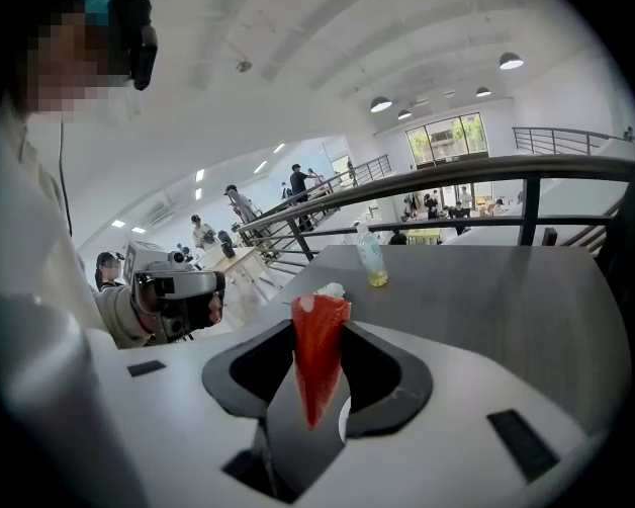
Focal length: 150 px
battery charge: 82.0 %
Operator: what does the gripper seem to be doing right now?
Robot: it's holding a red wedge-shaped piece between its jaws, over or near a table.
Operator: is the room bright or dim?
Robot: bright and well lit
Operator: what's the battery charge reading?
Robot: 82.0 %
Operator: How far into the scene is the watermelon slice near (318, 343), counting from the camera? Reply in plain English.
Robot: About 87 millimeters from the camera.
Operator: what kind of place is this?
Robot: it's a big indoor space with white walls, hanging lamps and dark railings.
